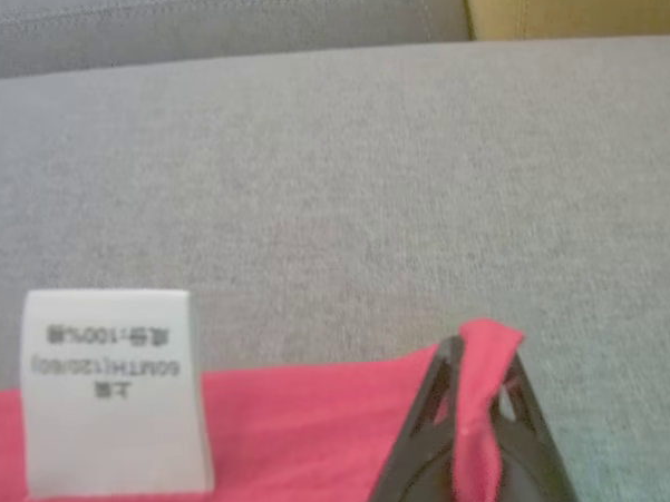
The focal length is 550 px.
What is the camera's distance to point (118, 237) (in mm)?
224

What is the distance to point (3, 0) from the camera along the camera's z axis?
0.492m

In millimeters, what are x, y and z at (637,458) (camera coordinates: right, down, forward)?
(82, 57, 133)

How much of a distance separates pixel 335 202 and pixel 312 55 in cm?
14.0

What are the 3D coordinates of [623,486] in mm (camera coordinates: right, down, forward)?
(76, 63, 129)

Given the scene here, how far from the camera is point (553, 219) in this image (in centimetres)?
19.5

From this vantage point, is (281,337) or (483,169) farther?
(483,169)

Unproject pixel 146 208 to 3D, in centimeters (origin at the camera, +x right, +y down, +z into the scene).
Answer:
(-7.0, -1.5, 23.4)

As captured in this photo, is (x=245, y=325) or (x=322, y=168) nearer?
(x=245, y=325)

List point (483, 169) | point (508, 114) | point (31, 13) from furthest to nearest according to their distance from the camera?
point (31, 13) → point (508, 114) → point (483, 169)

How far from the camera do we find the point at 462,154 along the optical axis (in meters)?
0.229

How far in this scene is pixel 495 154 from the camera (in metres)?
0.227

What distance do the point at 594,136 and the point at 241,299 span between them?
16.1 cm

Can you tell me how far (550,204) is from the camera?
0.201 m

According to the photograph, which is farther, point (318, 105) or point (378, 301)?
point (318, 105)

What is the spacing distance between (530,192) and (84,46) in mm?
402

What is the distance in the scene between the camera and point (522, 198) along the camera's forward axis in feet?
0.674

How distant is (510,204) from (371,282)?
0.063m

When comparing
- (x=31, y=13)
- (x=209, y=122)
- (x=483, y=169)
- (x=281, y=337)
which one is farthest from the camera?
(x=31, y=13)

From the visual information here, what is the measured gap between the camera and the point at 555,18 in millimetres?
402

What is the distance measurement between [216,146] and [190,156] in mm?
12

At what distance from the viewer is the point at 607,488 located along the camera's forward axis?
13.0 centimetres

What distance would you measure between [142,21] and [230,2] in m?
0.067
